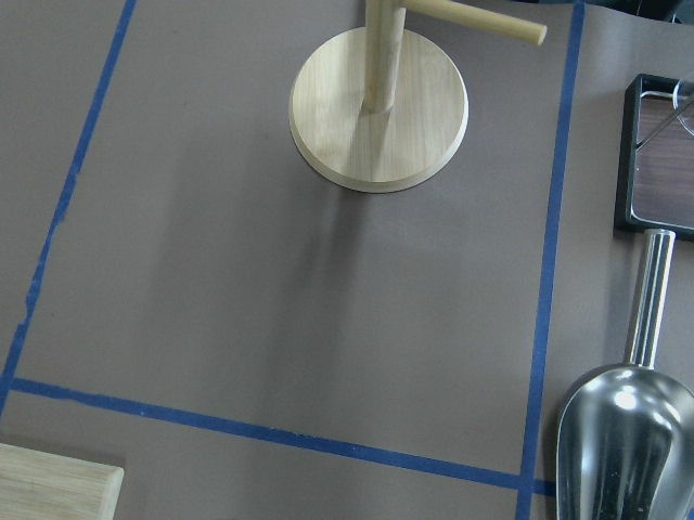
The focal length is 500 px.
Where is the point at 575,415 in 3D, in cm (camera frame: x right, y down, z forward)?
(15.4, 10.7, 34.0)

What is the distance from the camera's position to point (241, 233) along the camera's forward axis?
0.408m

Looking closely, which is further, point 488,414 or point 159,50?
point 159,50

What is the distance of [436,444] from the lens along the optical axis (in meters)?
0.368

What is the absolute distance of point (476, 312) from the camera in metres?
0.388

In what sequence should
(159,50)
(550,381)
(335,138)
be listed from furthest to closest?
(159,50)
(335,138)
(550,381)

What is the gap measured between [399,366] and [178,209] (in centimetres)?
22.0

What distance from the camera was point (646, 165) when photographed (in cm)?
40.4

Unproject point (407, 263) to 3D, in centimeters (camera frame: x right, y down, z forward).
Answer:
(4.7, 0.4, 39.8)

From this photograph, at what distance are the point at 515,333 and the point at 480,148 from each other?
153 millimetres

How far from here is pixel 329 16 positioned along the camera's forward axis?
0.450m

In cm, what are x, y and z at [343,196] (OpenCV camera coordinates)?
(-0.4, -5.1, 41.2)

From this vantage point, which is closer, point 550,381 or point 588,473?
point 588,473

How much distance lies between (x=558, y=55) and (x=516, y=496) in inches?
14.19

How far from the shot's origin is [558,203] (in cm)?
40.5

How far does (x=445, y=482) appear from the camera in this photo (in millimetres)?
362

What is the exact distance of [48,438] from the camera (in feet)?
1.235

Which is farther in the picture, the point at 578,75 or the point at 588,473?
the point at 578,75

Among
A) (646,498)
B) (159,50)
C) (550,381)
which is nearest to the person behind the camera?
(646,498)

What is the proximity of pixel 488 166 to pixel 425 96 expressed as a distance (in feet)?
0.255

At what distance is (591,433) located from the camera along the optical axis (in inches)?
13.37

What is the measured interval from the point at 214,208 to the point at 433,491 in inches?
10.85

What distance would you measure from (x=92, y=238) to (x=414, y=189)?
26.7 centimetres
